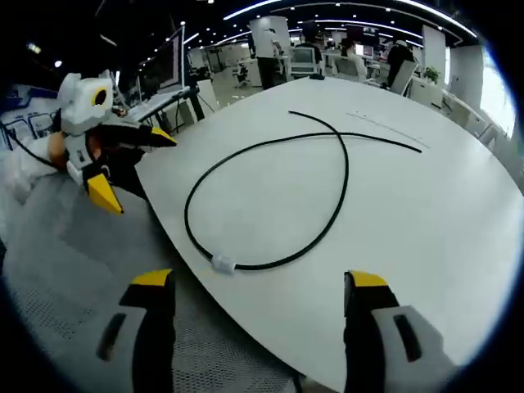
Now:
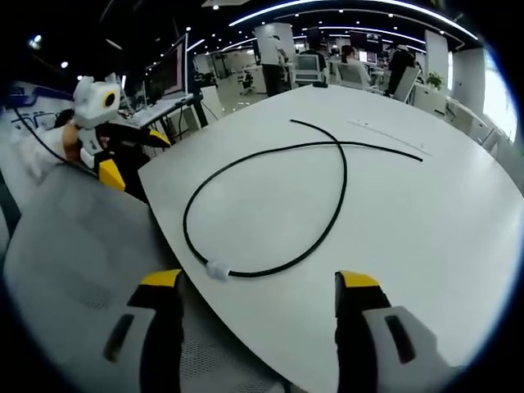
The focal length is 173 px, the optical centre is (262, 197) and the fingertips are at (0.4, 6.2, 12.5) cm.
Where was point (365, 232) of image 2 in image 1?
[368, 225]
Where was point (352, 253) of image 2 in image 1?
[356, 245]
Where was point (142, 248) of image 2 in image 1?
[141, 245]
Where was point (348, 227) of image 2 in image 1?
[351, 219]
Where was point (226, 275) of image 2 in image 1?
[232, 269]
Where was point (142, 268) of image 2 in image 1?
[145, 265]
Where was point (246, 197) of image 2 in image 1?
[248, 189]
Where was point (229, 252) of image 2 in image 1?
[232, 245]
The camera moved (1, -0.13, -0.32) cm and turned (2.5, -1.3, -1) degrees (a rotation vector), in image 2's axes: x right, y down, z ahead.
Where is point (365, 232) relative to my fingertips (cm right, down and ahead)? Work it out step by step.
Match in image 1: (368, 225)
Lens distortion: too large to triangulate
Depth by eye: about 21.3 cm
Right of the camera: about 14.9 cm
Down from the camera: about 5.1 cm
From the fingertips = (right, down, depth) - fingertips = (14.9, 5.1, 21.3) - (0.4, 6.2, 12.5) = (14.5, -1.1, 8.8) cm
Is that point where the fingertips would close? no
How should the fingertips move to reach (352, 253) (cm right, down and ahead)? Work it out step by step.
Match in image 1: (356, 245)
Lens distortion: noticeable, but triangulation still works here
Without the rotation = (356, 245) rotated by (-2.5, 1.3, 1) degrees = (362, 256)
Disparity in x = 362 - 352 = 10 px
Pixels from centre = 362 - 262 = 100 px
Depth = (focal length * move right - pixels from centre * move ahead) / disparity = (173 * 1 - 100 * (-0.32)) / 10 = (173 - (-32)) / 10 = 205 / 10 = 20.5 cm
Right of the camera: about 12.4 cm
Down from the camera: about 7.7 cm
From the fingertips = (right, down, depth) - fingertips = (12.4, 7.7, 20.5) - (0.4, 6.2, 12.5) = (12.0, 1.5, 8.0) cm
Is that point where the fingertips would close? no
